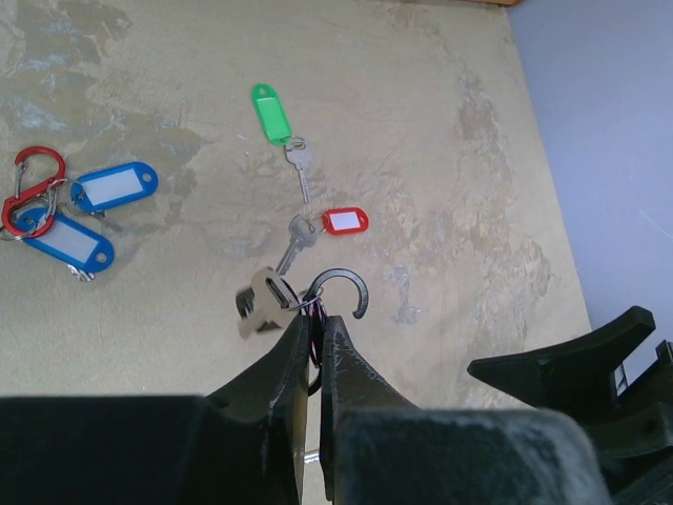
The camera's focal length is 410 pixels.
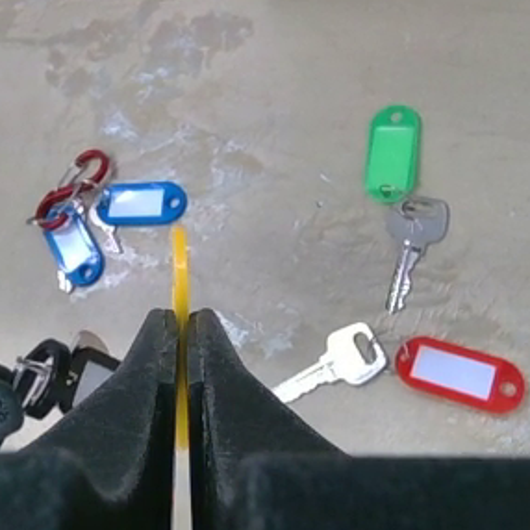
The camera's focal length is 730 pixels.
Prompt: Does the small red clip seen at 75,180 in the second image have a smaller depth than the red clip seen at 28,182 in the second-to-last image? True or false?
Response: False.

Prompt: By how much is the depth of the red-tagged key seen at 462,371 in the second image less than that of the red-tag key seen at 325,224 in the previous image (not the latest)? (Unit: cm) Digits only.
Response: 4.8

